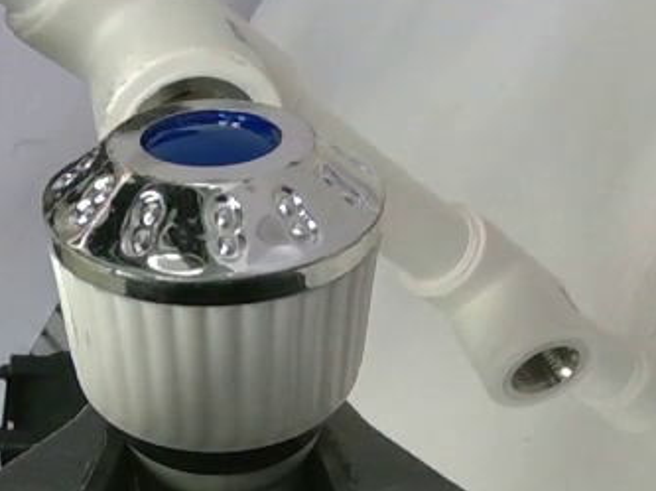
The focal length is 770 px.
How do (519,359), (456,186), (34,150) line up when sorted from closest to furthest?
(519,359)
(456,186)
(34,150)

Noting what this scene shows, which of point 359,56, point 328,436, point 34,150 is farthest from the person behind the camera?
point 34,150

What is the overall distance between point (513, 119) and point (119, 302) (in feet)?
1.493

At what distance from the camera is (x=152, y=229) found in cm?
8.0

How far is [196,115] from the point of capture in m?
0.100

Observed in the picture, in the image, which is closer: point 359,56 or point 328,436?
point 328,436

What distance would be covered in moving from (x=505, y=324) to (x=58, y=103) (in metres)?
0.609

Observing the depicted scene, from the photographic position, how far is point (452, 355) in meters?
0.453

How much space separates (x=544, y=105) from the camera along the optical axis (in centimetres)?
49.3

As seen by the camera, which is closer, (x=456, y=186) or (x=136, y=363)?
(x=136, y=363)

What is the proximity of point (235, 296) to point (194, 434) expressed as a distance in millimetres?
20

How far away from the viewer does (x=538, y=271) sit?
24.5 centimetres

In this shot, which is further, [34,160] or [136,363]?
[34,160]

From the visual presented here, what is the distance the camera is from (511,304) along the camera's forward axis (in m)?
0.234

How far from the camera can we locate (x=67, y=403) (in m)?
0.454

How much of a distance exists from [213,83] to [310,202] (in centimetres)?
8.6

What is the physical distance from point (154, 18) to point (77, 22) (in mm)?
17

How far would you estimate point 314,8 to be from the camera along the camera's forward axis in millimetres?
721

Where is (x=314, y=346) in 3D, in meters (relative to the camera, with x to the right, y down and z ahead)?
(-0.002, 0.011, 0.085)

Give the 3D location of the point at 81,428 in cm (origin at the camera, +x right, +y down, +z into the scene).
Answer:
(-3.4, 2.5, 10.1)

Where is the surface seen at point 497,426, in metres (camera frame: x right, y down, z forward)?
(0.087, 0.095, 0.414)

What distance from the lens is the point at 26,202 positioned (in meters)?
0.732

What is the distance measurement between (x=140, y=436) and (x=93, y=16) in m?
0.110
